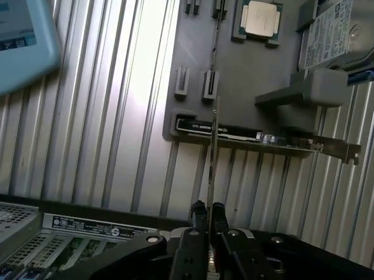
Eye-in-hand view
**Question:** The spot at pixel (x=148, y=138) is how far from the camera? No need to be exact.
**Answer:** 33 cm

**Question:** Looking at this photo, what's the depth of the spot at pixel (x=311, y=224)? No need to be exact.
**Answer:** 36 cm

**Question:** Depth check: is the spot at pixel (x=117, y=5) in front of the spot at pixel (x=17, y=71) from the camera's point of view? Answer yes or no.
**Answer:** no

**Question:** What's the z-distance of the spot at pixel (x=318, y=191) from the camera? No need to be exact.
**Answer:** 36 cm

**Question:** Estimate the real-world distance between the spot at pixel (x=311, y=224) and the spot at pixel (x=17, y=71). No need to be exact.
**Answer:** 43 cm

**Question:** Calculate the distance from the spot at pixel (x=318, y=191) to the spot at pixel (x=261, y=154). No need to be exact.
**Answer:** 10 cm

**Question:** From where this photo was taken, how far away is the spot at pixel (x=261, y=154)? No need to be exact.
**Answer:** 35 cm

